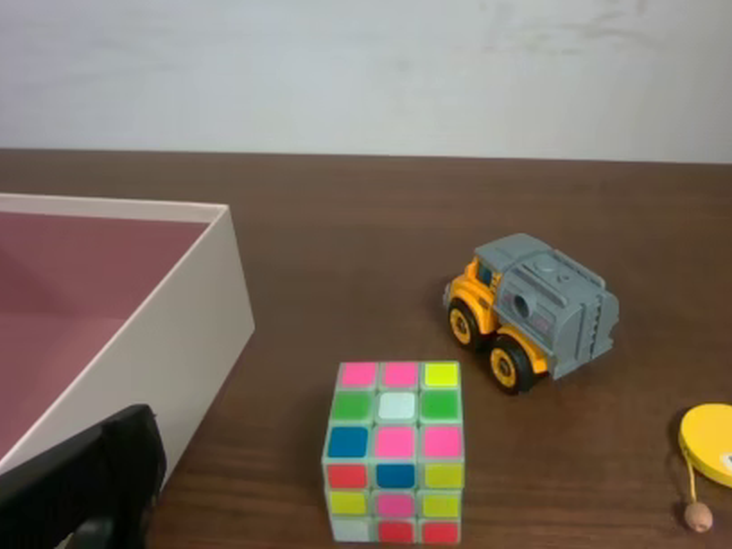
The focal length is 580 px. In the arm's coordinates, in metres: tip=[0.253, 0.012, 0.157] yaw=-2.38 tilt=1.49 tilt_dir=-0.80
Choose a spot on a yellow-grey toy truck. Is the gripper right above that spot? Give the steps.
Yellow-grey toy truck: at (531, 305)
Going straight down, the gripper lands: below the image
Gap right in the image ~ 0.045 m
Gap up in the image ~ 0.179 m
Image right, in the arm's axes = (cos(yaw), sin(yaw)) = (cos(-2.38), sin(-2.38)) = (-0.724, -0.690)
Image up, in the arm's axes = (-sin(yaw), cos(yaw)) = (0.690, -0.724)
Move = gap right * image right + gap up * image up = 0.045 * (-0.724, -0.690) + 0.179 * (0.690, -0.724) = (0.091, -0.161) m
Target = tip + move = (0.253, 0.012) + (0.091, -0.161) = (0.344, -0.149) m
Length of the move = sqrt(0.091**2 + (-0.161)**2) = 0.185 m
Lined up (within 0.02 m)? 0.185 >= 0.02, so no
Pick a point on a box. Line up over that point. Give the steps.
Box: at (61, 309)
Going straight down, the gripper lands: below the image
Gap right in the image ~ -0.252 m
Gap up in the image ~ 0.234 m
Image right, in the arm's axes = (cos(yaw), sin(yaw)) = (cos(-2.38), sin(-2.38)) = (-0.724, -0.690)
Image up, in the arm's axes = (-sin(yaw), cos(yaw)) = (0.690, -0.724)
Move = gap right * image right + gap up * image up = -0.252 * (-0.724, -0.690) + 0.234 * (0.690, -0.724) = (0.344, 0.004) m
Target = tip + move = (0.253, 0.012) + (0.344, 0.004) = (0.597, 0.016) m
Length of the move = sqrt(0.344**2 + 0.004**2) = 0.344 m
Lined up before moving (within 0.02 m)? 0.344 >= 0.02, so no
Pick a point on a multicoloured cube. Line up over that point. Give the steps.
Multicoloured cube: at (393, 449)
Going straight down, the gripper lands: below the image
Gap right in the image ~ -0.020 m
Gap up in the image ~ 0.091 m
Image right, in the arm's axes = (cos(yaw), sin(yaw)) = (cos(-2.38), sin(-2.38)) = (-0.724, -0.690)
Image up, in the arm's axes = (-sin(yaw), cos(yaw)) = (0.690, -0.724)
Move = gap right * image right + gap up * image up = -0.020 * (-0.724, -0.690) + 0.091 * (0.690, -0.724) = (0.077, -0.052) m
Target = tip + move = (0.253, 0.012) + (0.077, -0.052) = (0.330, -0.040) m
Length of the move = sqrt(0.077**2 + (-0.052)**2) = 0.093 m
Lined up before moving (within 0.02 m)? 0.093 >= 0.02, so no
